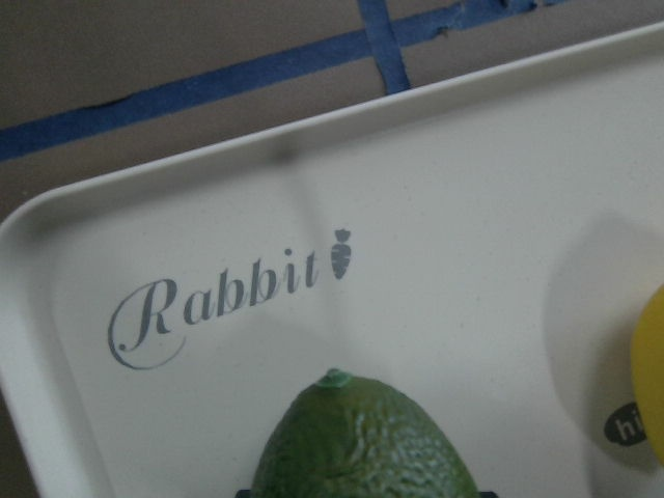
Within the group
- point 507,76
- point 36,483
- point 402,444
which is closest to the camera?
point 402,444

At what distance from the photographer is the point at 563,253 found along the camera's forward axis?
0.582ft

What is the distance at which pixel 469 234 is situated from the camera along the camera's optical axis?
0.567ft

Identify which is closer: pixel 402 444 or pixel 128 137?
pixel 402 444

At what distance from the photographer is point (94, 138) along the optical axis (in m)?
0.157

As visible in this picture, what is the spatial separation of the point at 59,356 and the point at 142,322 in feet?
0.092

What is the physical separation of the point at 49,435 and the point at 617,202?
0.212 m

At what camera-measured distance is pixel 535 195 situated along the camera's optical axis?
0.176 metres

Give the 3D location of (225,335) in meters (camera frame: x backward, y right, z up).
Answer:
(-0.163, -0.036, -0.028)

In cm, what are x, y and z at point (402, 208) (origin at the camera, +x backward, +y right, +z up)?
(-17.0, 2.4, 1.5)

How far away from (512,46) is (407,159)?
0.189 feet

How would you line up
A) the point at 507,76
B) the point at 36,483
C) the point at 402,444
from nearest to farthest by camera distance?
the point at 402,444 < the point at 36,483 < the point at 507,76

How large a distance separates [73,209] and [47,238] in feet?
0.043

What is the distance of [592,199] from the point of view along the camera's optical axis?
0.179m

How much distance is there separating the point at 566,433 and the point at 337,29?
16.8 cm

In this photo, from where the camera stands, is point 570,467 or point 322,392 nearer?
point 322,392

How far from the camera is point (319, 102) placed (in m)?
0.166

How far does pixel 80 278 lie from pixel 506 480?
0.165 metres

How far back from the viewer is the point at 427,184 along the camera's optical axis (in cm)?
17.1

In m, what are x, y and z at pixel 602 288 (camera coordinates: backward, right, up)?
(-0.179, 0.100, -0.014)

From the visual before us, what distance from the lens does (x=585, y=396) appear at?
17.9cm

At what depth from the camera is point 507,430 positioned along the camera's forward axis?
0.176m
